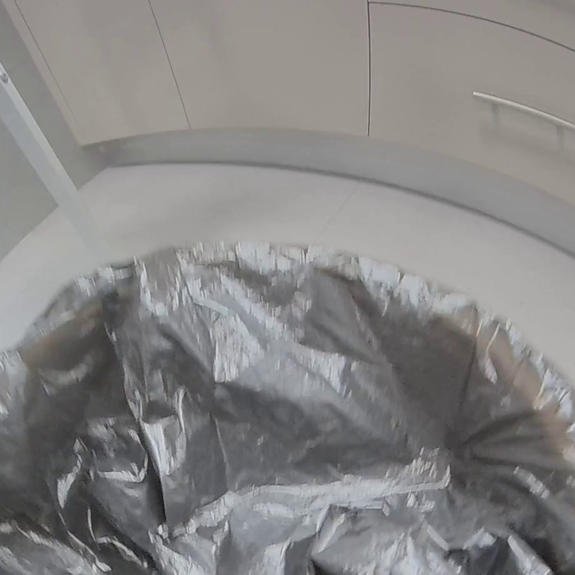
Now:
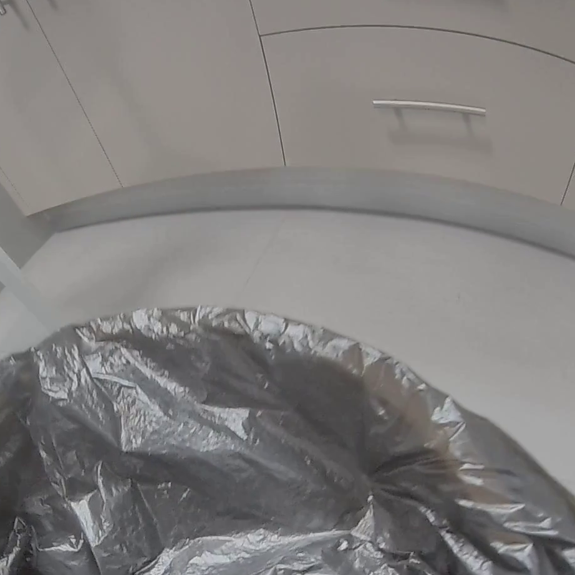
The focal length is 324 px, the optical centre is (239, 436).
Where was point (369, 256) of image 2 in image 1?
[439, 243]
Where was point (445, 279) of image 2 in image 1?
[510, 282]
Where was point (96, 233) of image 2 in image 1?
[153, 173]
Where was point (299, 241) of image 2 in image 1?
[369, 214]
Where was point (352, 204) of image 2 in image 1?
[426, 188]
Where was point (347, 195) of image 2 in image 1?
[423, 179]
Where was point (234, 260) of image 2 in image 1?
[300, 222]
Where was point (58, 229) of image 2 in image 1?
[112, 164]
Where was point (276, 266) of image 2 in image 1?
[344, 235]
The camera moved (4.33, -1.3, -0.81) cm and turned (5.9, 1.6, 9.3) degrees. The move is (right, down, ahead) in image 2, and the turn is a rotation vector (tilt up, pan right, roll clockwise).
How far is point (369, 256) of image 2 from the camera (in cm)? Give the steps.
In image 1: (439, 243)
Lens distortion: too large to triangulate
Depth ~ 46.6 cm
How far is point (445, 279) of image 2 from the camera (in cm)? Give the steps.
In image 1: (510, 282)
Lens distortion: too large to triangulate
Depth ~ 41.1 cm
